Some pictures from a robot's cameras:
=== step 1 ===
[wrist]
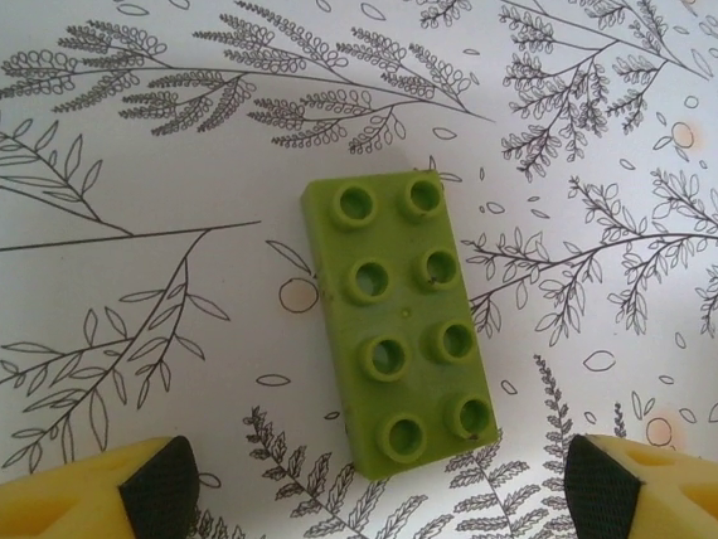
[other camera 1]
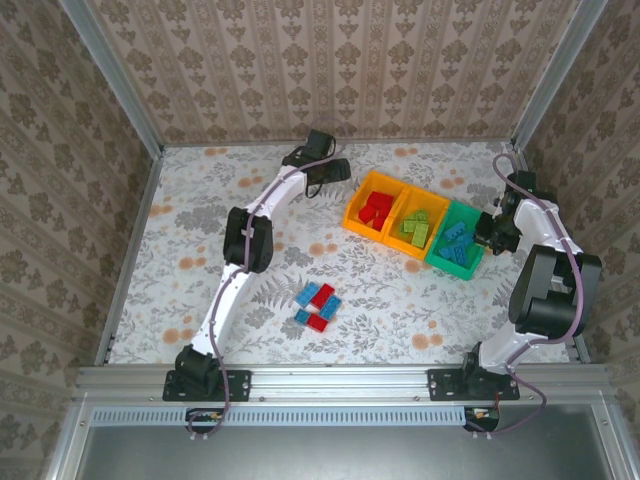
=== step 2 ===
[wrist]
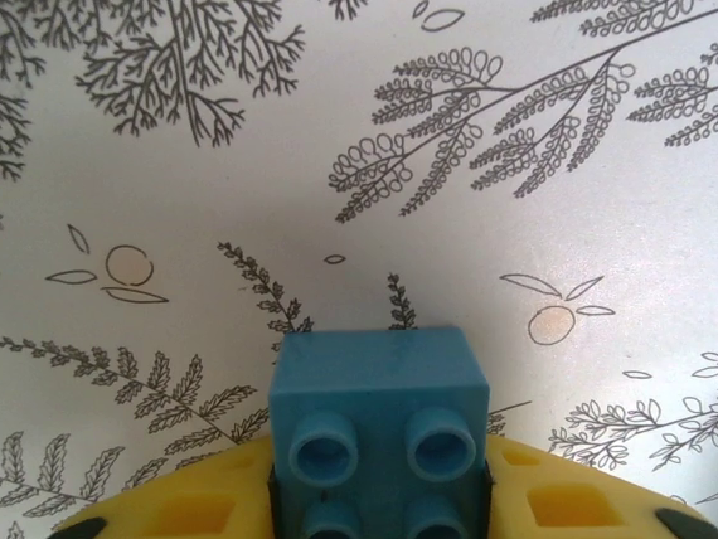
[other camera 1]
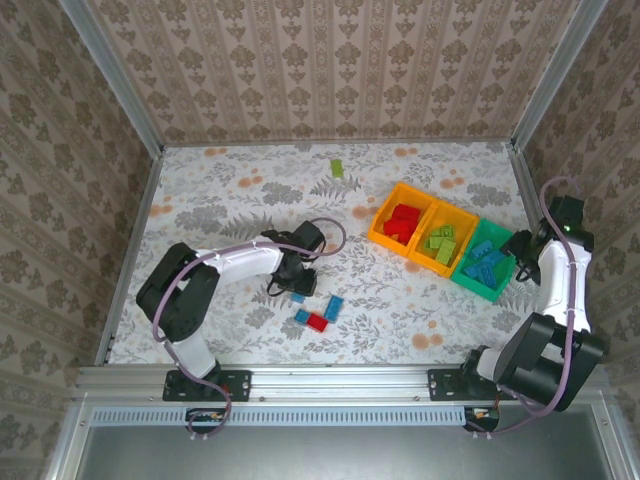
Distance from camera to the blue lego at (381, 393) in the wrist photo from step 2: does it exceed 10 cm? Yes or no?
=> No
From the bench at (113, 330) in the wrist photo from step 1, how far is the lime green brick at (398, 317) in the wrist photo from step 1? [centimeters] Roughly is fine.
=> 6
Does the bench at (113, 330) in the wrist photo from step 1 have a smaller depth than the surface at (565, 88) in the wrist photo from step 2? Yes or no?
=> No
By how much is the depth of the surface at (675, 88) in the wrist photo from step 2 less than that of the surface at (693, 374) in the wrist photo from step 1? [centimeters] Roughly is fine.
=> 6
